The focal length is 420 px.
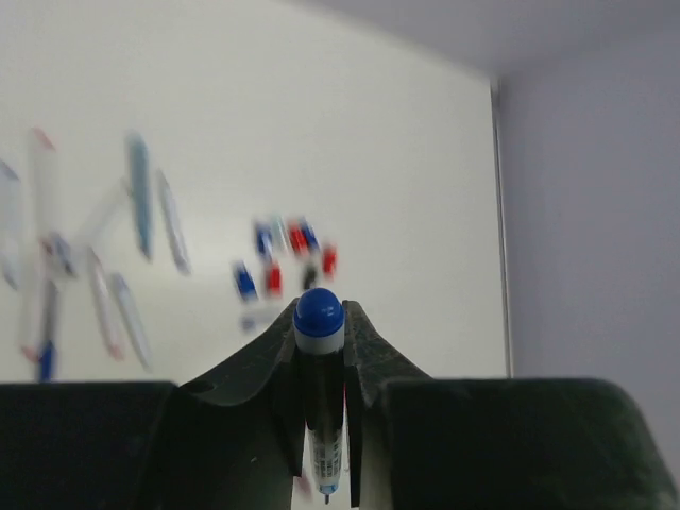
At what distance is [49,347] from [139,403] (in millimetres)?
361

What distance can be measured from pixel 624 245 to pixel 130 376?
0.696 metres

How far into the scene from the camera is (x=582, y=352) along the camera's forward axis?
2.306 ft

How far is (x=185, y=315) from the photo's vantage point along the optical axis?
38.8 centimetres

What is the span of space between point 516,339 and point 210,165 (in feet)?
2.121

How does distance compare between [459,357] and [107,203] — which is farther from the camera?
[459,357]

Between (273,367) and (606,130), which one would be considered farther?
(606,130)

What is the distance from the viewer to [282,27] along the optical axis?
45.6cm

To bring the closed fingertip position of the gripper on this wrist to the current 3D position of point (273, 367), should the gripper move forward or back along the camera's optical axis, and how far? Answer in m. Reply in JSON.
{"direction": "back", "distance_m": 0.063}

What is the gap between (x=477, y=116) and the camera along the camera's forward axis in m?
0.702

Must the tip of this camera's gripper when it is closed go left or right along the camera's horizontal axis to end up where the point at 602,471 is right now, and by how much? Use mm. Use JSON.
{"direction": "right", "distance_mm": 24}

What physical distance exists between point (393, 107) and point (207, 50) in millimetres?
261

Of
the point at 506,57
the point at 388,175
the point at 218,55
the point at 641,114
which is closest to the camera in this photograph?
the point at 218,55

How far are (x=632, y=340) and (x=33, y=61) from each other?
0.816 meters

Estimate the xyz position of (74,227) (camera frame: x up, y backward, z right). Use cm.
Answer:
(2.7, -33.2, -21.6)

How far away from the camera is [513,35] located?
0.657 metres

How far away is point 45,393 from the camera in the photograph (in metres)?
0.034

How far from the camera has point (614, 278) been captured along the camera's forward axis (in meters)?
0.656

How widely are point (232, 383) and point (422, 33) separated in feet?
2.117

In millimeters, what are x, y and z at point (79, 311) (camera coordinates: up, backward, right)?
(-41, -333, -213)

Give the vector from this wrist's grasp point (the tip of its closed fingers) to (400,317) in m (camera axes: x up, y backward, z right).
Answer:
(-0.061, -0.423, 0.084)

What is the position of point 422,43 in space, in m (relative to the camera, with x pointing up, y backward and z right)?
(0.321, -0.608, 0.117)

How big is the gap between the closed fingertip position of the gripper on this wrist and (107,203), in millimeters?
283

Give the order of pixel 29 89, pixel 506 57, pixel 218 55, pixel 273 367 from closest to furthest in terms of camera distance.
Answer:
1. pixel 273 367
2. pixel 29 89
3. pixel 218 55
4. pixel 506 57

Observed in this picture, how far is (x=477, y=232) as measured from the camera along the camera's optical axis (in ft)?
2.283

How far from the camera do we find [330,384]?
0.372ft
